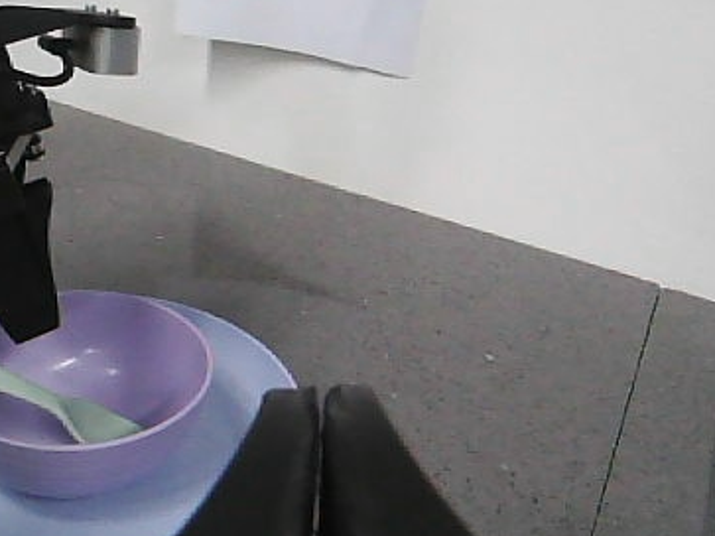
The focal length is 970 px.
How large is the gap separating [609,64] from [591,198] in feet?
0.363

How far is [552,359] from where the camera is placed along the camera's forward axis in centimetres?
67.5

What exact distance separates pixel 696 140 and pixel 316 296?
0.312 m

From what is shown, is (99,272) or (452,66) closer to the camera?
(99,272)

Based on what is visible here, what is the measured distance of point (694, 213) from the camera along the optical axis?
2.513 feet

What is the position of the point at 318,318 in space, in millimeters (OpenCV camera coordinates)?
(-27, 35, 678)

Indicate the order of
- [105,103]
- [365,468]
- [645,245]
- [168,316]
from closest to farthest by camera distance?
[365,468] → [168,316] → [645,245] → [105,103]

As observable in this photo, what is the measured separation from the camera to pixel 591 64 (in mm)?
750

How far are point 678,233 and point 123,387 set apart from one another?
17.96 inches

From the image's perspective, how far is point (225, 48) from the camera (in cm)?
86.7

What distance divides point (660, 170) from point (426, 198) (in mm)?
196

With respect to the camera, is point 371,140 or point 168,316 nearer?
point 168,316

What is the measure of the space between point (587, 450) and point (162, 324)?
0.863 feet

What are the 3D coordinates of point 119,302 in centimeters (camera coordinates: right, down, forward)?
(-13.5, 2.0, 54.9)

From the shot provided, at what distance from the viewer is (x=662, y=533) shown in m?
0.538

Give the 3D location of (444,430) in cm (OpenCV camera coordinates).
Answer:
(5.2, 9.7, 58.7)

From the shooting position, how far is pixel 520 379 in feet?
2.132

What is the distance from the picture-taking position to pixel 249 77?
2.854ft

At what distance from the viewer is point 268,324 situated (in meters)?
0.662

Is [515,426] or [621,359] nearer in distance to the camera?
[515,426]

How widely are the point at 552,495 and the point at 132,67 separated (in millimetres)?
324

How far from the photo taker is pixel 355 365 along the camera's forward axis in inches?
25.00

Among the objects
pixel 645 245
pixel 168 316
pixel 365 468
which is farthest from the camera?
pixel 645 245
